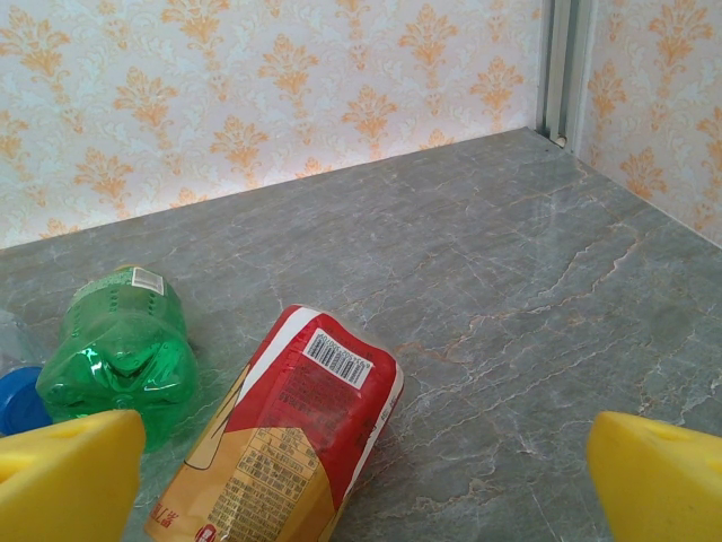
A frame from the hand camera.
Question: Which side of the gripper, right or left, faces toward the round blue cap at (24, 412) in the camera image?
Answer: left

Question: Starting from the middle of the photo, should the arm slide right or left to touch the round blue cap at (24, 412)?
Answer: left

Question: Coming at the green bottle at (124, 356) from the side nearest the gripper: is that from the left or right in the image?
Answer: right

Question: Would a person facing the camera need to reach to their right to get the green bottle at (124, 356)?
Answer: yes

